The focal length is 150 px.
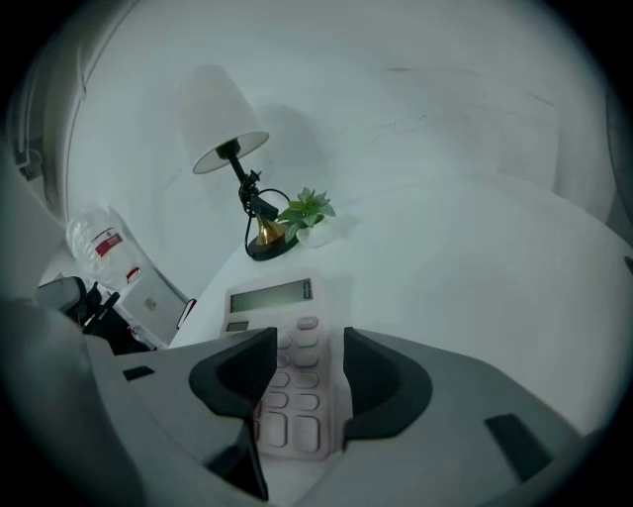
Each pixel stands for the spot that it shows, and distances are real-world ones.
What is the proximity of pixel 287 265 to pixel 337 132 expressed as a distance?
32.8 cm

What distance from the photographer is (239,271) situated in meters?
0.317

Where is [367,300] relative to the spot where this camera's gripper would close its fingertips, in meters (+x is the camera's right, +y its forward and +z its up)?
(0.064, 0.051, -0.001)

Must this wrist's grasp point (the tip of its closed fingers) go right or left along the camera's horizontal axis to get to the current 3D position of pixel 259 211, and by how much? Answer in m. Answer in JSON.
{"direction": "left", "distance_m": 0.098}

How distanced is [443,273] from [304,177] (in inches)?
14.22

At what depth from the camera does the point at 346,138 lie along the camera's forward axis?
0.997 ft

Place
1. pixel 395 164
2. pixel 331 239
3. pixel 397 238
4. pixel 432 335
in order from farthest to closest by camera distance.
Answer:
pixel 395 164 → pixel 331 239 → pixel 397 238 → pixel 432 335

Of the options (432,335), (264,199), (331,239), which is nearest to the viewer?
(432,335)

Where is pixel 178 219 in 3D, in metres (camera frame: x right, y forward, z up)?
(-0.521, 0.440, 0.124)

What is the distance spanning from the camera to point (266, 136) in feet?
0.755

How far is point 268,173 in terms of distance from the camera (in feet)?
1.184

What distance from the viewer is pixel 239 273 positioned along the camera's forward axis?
0.310 metres

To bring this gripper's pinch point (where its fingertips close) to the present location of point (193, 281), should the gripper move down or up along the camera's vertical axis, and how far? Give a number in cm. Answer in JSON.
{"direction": "down", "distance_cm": 9.9}

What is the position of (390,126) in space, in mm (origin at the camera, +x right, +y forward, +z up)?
(178, 276, 304)

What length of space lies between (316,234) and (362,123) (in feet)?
0.981

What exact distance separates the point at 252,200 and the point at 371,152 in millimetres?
303

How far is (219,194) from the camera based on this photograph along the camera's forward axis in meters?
0.393

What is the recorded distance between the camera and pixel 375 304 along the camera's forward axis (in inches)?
5.90

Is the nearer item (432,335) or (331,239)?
(432,335)

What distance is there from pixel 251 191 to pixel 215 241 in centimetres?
34.4

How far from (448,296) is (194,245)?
73.9 centimetres

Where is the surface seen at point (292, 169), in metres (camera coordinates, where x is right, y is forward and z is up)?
(-0.062, 0.355, 0.212)

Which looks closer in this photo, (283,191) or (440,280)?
(440,280)

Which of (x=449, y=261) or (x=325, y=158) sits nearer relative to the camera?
(x=449, y=261)

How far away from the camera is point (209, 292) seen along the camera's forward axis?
0.965ft

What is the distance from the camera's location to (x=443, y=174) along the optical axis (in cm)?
31.9

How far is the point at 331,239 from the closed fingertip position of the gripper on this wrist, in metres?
0.192
